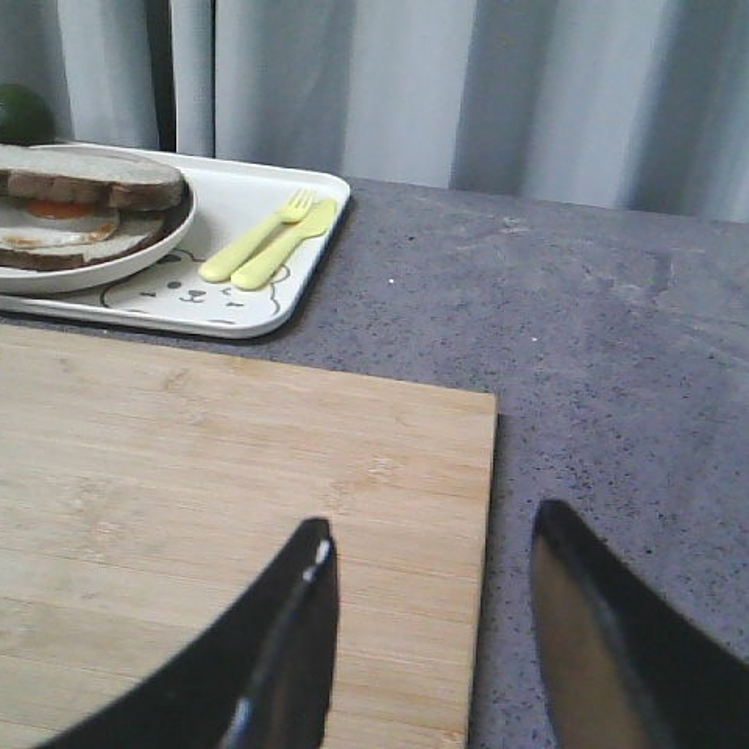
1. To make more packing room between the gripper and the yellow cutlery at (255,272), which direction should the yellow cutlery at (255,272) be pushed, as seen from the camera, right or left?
left
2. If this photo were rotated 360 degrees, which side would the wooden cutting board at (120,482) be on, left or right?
left
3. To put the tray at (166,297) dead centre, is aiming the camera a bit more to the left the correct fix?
yes
